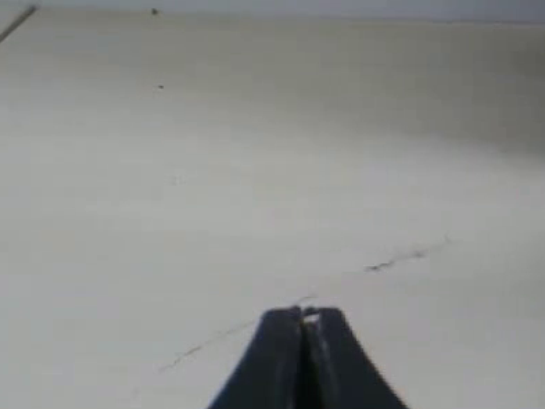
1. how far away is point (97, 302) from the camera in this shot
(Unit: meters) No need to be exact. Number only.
0.37
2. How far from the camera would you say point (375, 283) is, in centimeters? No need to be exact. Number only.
37
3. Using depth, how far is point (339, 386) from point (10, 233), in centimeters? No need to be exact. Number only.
37
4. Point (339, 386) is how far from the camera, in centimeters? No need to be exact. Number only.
9
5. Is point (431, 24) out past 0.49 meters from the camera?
Yes
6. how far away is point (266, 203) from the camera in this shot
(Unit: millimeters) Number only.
433
